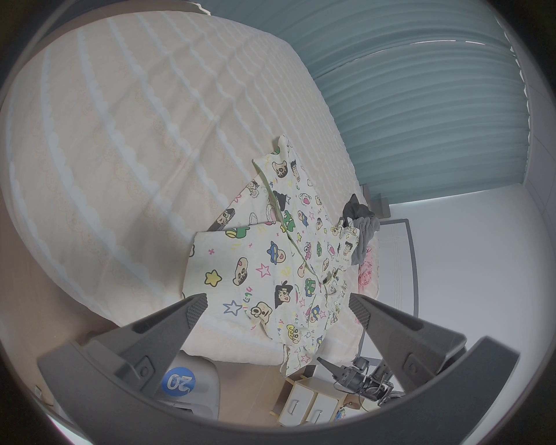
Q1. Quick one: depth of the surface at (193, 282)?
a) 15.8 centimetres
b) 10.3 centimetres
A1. a) 15.8 centimetres

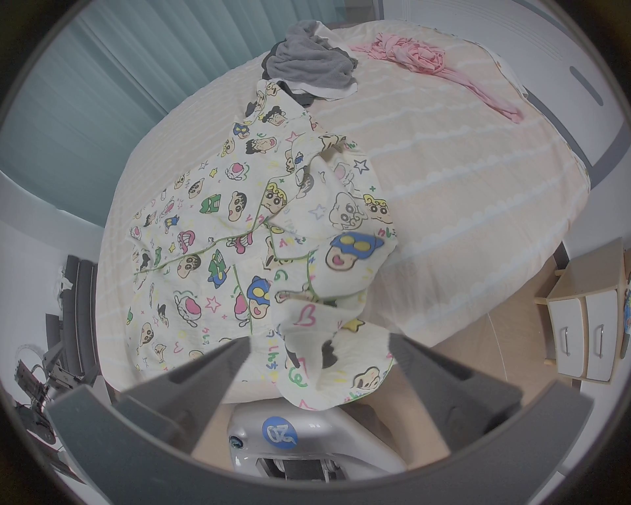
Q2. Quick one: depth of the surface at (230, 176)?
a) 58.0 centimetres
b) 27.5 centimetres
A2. b) 27.5 centimetres

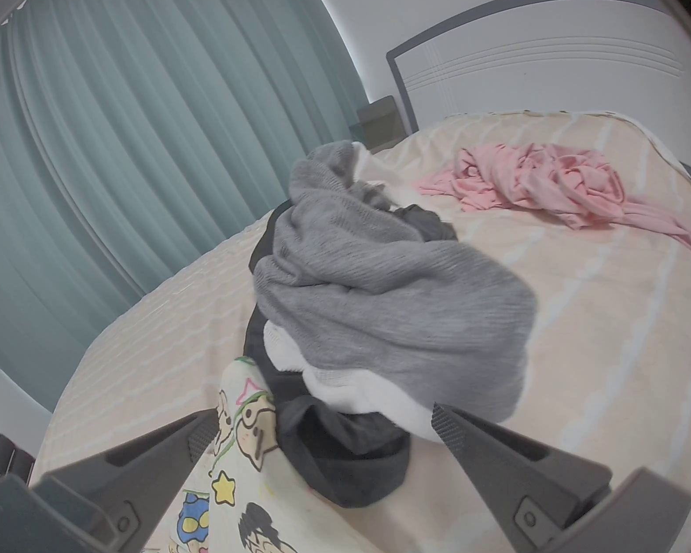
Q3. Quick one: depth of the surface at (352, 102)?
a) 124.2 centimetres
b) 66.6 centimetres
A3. a) 124.2 centimetres

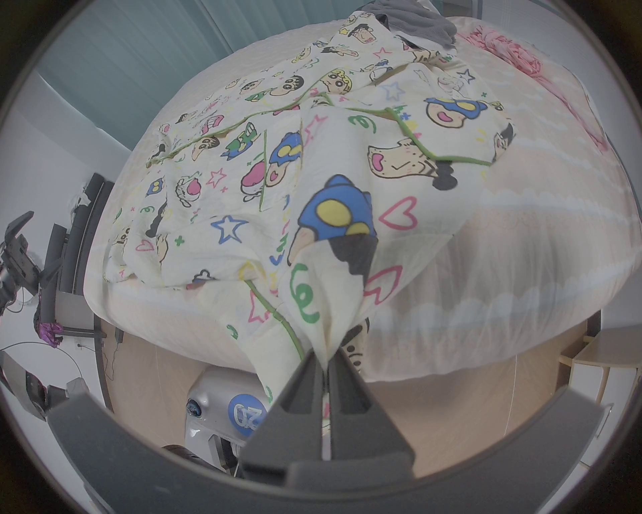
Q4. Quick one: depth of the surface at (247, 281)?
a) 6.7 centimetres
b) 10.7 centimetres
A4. b) 10.7 centimetres

